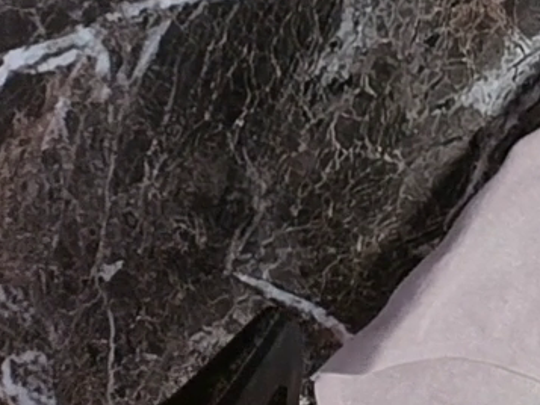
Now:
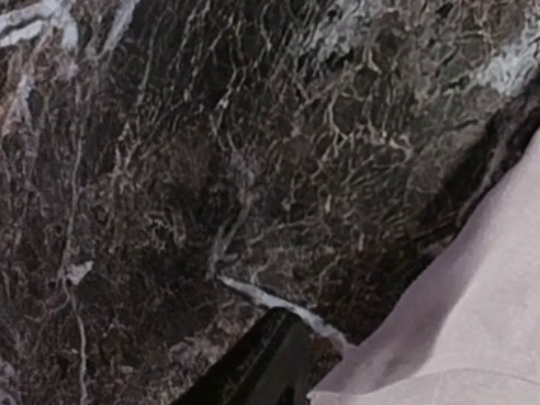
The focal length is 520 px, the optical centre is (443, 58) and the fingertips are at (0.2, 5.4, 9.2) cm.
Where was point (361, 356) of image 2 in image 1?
[357, 345]
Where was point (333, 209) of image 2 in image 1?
[335, 214]
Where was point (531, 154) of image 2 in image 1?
[508, 167]
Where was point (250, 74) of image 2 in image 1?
[262, 97]
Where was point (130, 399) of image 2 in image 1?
[153, 384]
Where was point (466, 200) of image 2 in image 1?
[452, 207]
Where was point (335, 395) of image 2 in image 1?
[336, 377]
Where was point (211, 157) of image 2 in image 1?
[228, 170]
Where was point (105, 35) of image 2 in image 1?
[134, 63]
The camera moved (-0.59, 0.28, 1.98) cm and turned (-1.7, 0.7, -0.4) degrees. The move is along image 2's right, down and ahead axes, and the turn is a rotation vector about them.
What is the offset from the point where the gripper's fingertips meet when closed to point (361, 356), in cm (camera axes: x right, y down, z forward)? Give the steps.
Same point in image 1: (357, 345)
Lens distortion: large, but it mostly cancels out here
With the camera's turn undone = (357, 345) rotated by (1.7, -0.7, 0.4) degrees = (350, 325)
Disparity in y = 325 - 356 = -31 px
Pixels from centre = 325 - 58 = 267 px
Depth = (focal length · move down - pixels from centre · move ahead) / disparity = (520 · 0.28 - 267 · 1.98) / (-31) = (145.6 - 528.66) / (-31) = -383.06 / (-31) = 12.4 cm
Right of the camera ≈ -2.2 cm
Down from the camera ≈ 8.1 cm
Offset = (right, down, depth) - fingertips = (-2.2, 8.1, 12.4) - (0.2, 5.4, 9.2) = (-2.4, 2.7, 3.2) cm
Would closing now pinch that exact spot? no
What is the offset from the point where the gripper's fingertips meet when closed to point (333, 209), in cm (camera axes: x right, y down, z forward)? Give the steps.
Same point in image 1: (335, 214)
Lens distortion: too large to triangulate
Estimated depth ≈ 12.7 cm
Right of the camera ≈ -2.8 cm
Down from the camera ≈ 3.9 cm
Offset = (right, down, depth) - fingertips = (-2.8, 3.9, 12.7) - (0.2, 5.4, 9.2) = (-3.0, -1.5, 3.5) cm
Would closing now pinch that exact spot? no
